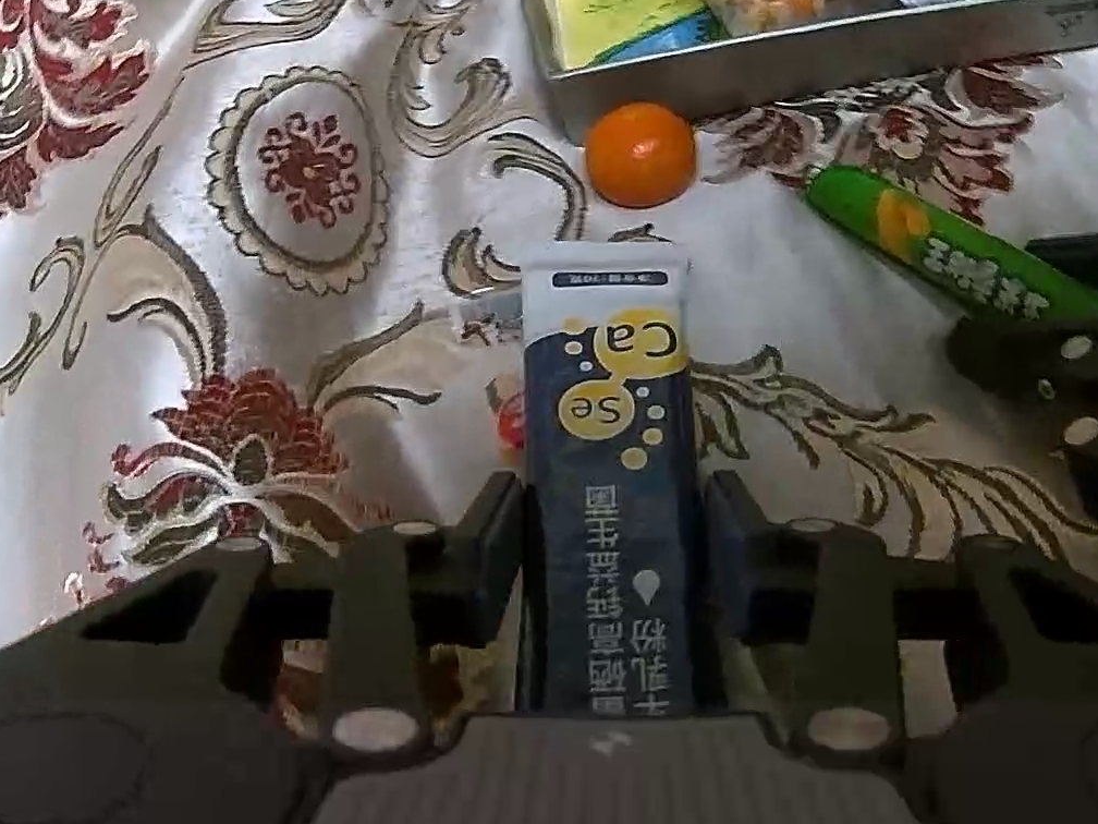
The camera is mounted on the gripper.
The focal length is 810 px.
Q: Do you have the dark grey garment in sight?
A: no
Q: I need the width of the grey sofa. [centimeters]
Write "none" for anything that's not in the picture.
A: none
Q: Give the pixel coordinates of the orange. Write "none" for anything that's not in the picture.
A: (639, 152)
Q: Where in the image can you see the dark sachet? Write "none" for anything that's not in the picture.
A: (608, 414)
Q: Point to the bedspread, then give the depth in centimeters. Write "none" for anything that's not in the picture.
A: (62, 195), 24.4 centimeters
